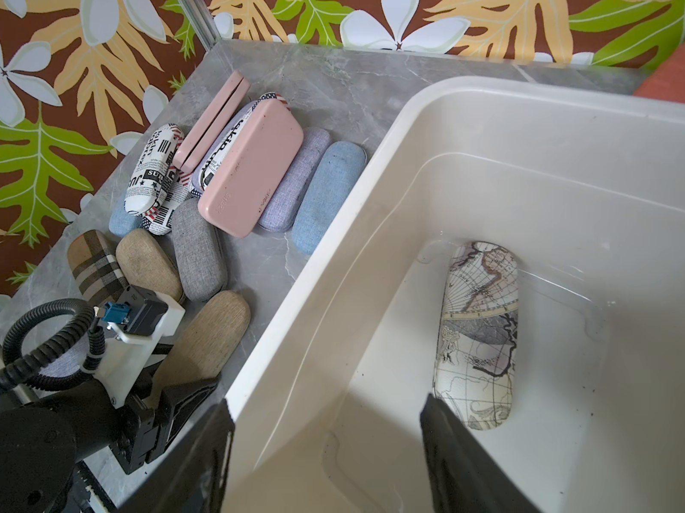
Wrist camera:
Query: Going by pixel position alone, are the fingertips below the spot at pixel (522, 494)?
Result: No.
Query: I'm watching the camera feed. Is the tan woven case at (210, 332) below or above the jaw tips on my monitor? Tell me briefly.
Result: In the photo, the tan woven case at (210, 332) is above the jaw tips.
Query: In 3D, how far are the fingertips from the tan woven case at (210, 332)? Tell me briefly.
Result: 27.6 cm from the fingertips.
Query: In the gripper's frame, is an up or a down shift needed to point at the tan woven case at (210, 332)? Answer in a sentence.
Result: The gripper should go down.
